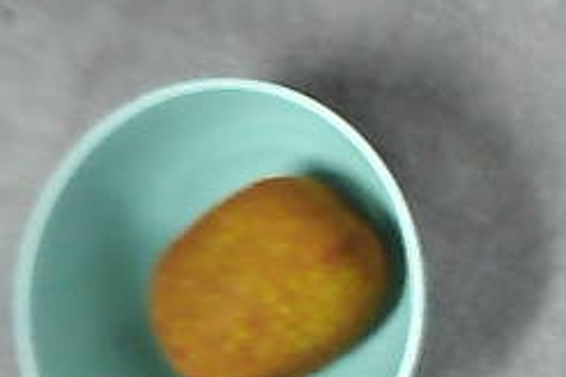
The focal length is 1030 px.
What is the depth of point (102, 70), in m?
0.356
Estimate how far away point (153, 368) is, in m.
0.319
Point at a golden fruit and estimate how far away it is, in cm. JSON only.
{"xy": [270, 286], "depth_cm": 27.9}
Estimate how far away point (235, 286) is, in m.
0.281
